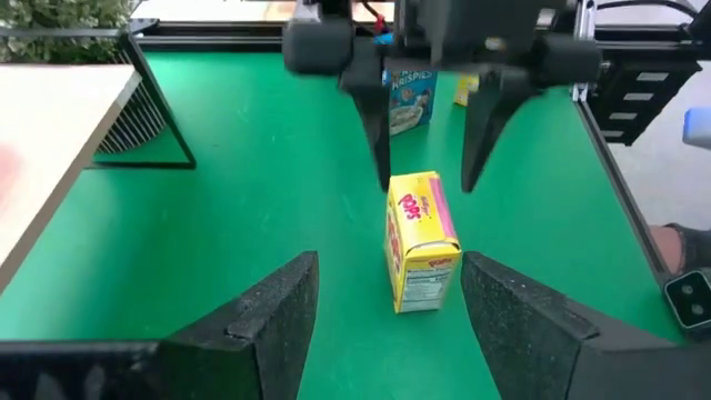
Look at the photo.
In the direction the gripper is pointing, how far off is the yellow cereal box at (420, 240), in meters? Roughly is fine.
0.13

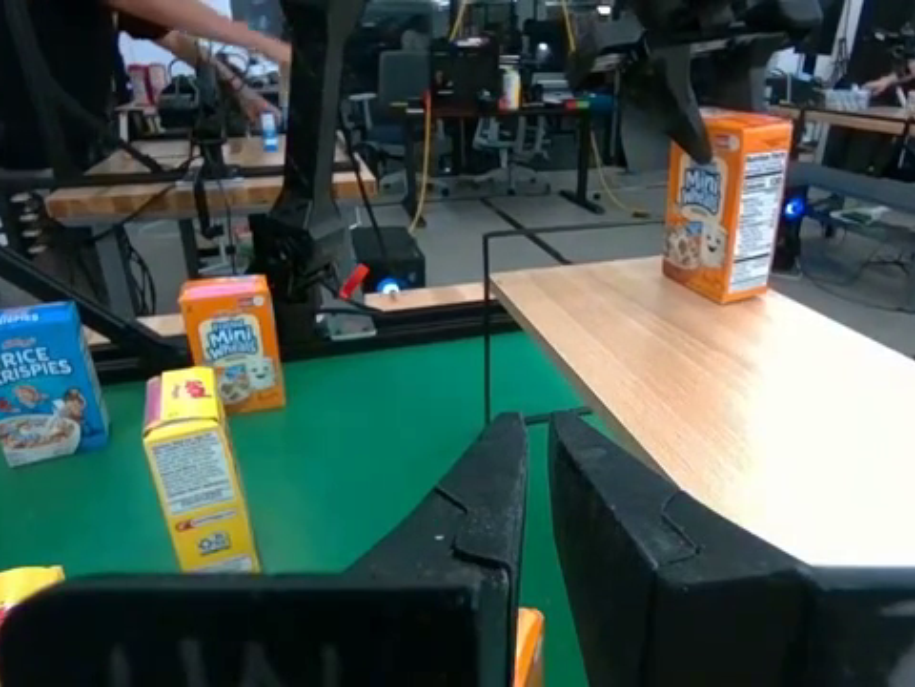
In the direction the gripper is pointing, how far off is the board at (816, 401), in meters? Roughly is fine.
0.19

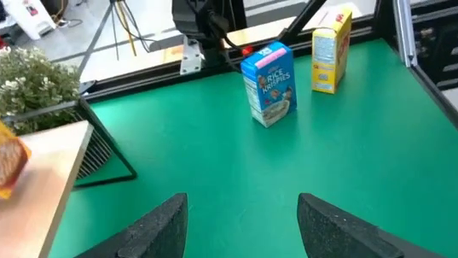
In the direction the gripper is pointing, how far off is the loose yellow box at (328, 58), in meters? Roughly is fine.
0.39

